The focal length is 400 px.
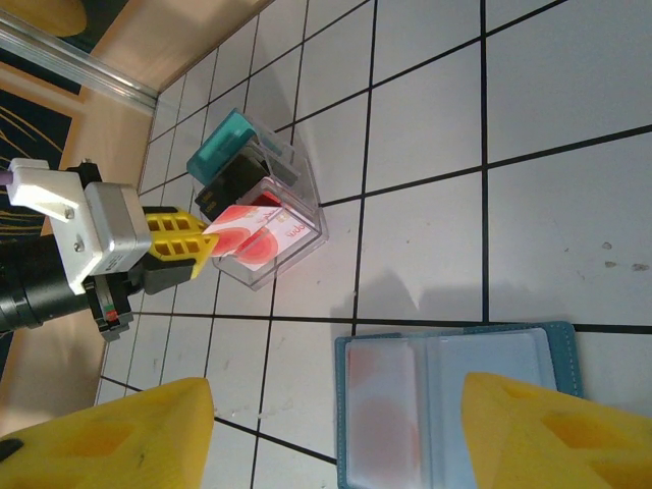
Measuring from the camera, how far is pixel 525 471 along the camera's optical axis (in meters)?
0.064

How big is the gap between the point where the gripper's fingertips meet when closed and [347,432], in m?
0.205

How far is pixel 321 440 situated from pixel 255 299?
0.149 meters

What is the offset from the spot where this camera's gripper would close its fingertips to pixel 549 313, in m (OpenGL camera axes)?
(0.117, 0.000, -0.120)

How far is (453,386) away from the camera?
0.230 metres

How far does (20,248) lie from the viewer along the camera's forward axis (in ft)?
0.846

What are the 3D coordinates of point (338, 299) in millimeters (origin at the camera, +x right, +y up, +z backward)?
(10, -40, -319)

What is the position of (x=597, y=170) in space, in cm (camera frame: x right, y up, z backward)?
(14.5, 4.2, -21.2)

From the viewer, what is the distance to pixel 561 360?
0.200 meters

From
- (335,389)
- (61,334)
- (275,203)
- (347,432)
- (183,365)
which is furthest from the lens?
(61,334)

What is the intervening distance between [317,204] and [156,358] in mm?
315

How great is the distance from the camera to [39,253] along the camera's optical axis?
258 mm

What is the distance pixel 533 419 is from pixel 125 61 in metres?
0.839

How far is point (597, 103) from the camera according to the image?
21.9cm

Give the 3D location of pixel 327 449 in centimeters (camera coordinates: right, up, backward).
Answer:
(0.1, -14.7, -29.3)

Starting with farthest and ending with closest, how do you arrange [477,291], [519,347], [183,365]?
[183,365] > [477,291] > [519,347]

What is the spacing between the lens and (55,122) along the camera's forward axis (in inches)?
27.25

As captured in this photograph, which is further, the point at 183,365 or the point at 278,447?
the point at 183,365

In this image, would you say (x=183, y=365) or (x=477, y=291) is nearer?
(x=477, y=291)

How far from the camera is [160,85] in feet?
2.515

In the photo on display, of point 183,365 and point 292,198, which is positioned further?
point 183,365

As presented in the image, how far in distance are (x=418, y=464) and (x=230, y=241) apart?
21.6cm

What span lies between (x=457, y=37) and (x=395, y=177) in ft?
0.369

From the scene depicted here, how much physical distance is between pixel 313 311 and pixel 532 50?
0.242 meters

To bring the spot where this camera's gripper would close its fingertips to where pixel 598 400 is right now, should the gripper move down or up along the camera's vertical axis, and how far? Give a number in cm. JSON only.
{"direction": "down", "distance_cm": 3.8}

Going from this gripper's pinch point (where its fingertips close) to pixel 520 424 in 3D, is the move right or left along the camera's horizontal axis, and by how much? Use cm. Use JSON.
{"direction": "right", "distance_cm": 3.0}

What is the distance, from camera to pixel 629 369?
0.185 metres
